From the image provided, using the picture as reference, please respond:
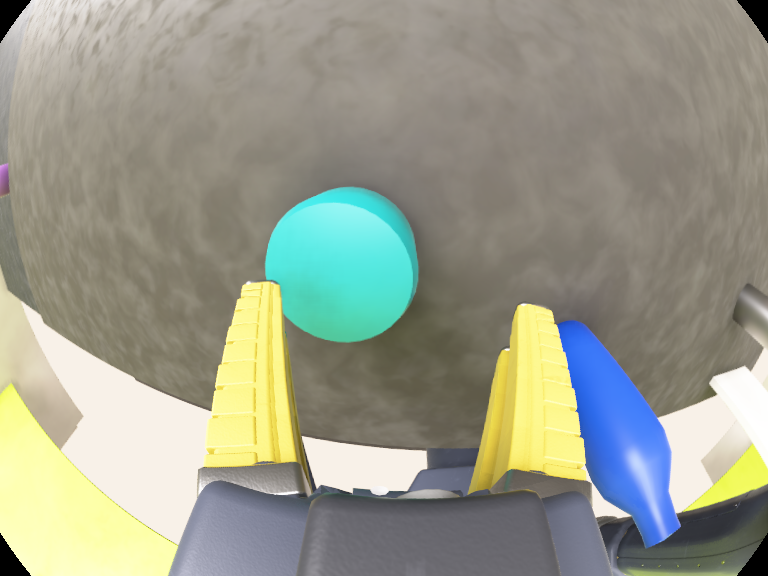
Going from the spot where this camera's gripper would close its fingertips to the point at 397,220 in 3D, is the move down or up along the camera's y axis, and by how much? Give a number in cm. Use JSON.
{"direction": "up", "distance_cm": 6.1}

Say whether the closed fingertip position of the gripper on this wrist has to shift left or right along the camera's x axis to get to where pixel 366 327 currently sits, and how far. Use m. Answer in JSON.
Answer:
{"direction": "left", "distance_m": 0.019}

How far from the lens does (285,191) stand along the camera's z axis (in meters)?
0.203

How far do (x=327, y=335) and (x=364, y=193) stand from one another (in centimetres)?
10.0

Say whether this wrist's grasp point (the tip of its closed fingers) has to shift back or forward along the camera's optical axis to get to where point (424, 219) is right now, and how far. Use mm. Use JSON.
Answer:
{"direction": "forward", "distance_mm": 62}

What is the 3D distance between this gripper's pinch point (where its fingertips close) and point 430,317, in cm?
10.7

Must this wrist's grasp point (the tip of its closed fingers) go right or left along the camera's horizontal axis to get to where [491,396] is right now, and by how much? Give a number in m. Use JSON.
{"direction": "right", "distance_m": 0.047}

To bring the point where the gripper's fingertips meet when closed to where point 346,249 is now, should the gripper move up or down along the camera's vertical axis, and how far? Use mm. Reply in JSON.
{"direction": "up", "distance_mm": 42}

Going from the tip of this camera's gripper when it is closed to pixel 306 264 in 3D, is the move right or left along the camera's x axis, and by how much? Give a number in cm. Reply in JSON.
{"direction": "left", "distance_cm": 5.4}

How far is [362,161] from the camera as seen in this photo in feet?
0.625

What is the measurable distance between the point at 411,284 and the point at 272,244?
3.54 inches

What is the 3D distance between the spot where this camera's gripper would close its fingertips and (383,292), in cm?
2.8

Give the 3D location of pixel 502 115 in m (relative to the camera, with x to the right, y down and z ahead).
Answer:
(0.090, -0.131, 0.166)

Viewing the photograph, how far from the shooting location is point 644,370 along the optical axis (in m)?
0.270

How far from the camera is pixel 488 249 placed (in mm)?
214

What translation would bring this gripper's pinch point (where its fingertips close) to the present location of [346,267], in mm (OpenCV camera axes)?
(-29, -32, 14)

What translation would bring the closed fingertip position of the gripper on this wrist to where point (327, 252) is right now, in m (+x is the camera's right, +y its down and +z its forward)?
(-0.040, -0.041, 0.011)

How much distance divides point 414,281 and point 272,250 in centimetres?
9.1

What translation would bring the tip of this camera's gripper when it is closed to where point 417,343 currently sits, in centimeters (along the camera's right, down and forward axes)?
(2.5, 3.3, 11.5)

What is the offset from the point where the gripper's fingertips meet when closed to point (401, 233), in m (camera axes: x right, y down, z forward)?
(0.003, -0.052, 0.012)
